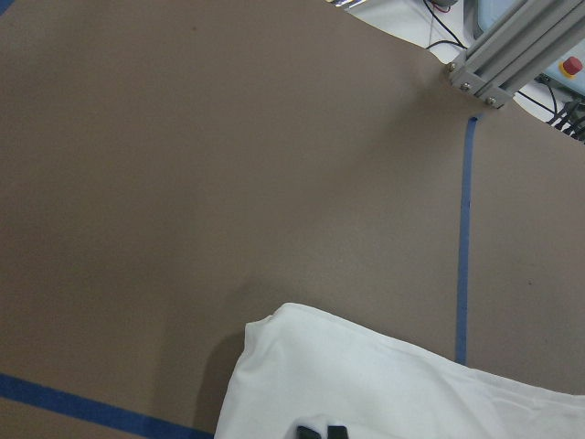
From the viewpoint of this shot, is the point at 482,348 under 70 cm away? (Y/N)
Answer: Y
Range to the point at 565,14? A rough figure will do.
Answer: 36 cm
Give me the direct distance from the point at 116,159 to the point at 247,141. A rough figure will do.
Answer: 10 cm
